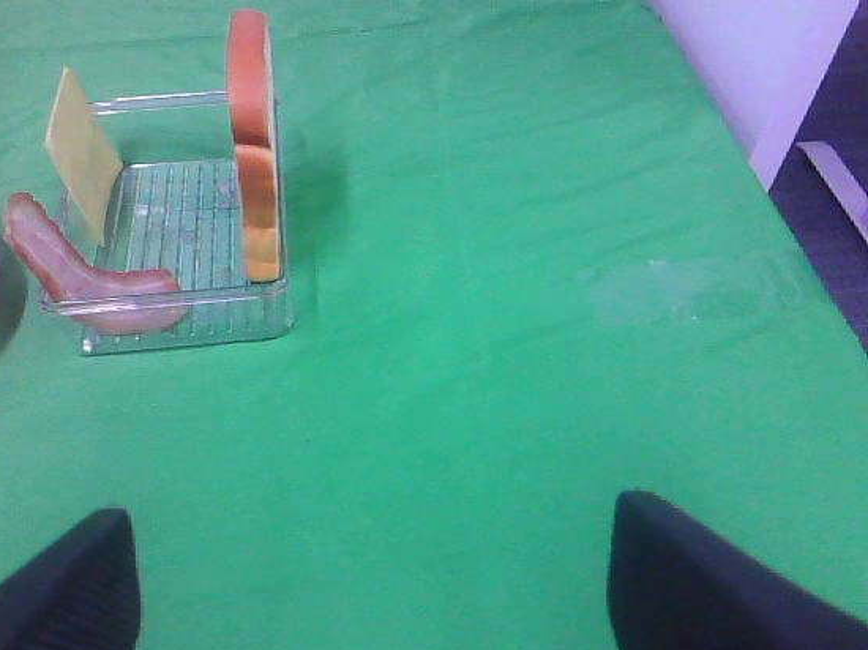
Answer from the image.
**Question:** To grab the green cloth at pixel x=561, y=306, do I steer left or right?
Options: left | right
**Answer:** right

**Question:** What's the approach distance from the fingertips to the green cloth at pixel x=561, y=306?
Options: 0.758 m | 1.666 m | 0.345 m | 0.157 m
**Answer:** 0.345 m

